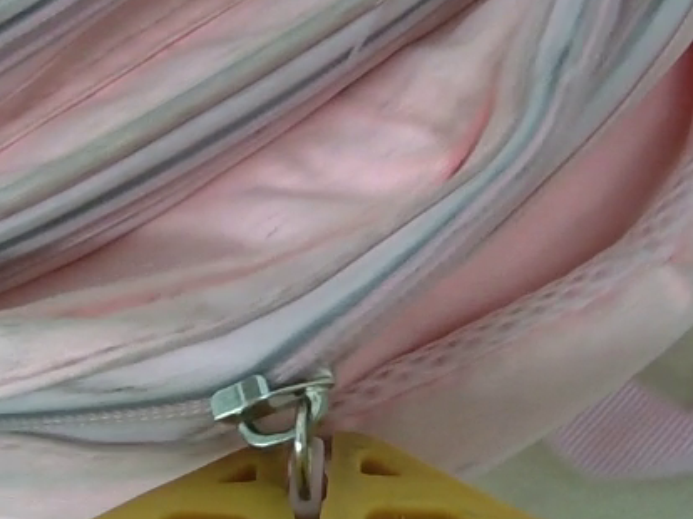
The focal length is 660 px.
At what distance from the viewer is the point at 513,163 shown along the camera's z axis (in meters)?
0.109

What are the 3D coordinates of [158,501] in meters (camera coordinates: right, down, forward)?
(-0.021, 0.027, 0.073)

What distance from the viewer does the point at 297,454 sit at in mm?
83

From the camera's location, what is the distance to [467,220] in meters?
0.108

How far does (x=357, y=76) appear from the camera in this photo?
0.427 ft

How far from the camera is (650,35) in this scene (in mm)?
119

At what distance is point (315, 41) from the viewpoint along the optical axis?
0.123 metres

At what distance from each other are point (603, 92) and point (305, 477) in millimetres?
84

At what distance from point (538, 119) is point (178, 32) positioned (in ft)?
0.230

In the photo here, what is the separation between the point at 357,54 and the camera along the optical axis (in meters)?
0.127

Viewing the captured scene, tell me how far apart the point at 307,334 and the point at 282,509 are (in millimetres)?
28

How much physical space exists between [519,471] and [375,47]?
0.114 m

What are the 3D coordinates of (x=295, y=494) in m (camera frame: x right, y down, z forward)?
(-0.006, 0.027, 0.076)

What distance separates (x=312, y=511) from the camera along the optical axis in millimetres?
72

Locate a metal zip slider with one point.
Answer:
(268, 404)
